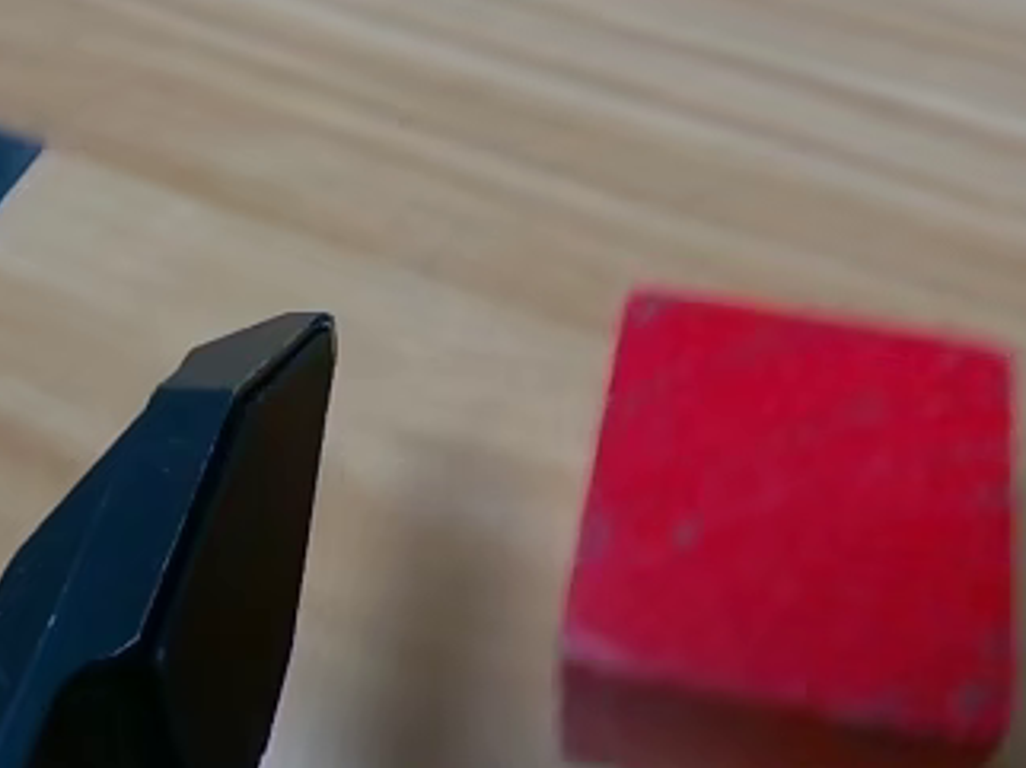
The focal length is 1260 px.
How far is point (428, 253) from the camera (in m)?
0.18
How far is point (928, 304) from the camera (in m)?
0.17
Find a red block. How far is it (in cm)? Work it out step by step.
Pixel: (801, 514)
Edge pixels: (582, 523), (1013, 592)
Size in pixels = √((1013 − 582)² + (592 − 523)²) = 436 px
True size ≈ 3.9 cm
Distance from the camera = focal length × true size ÷ size in pixels = 1260 × 3.9 ÷ 436 = 11.3 cm
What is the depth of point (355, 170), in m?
0.19
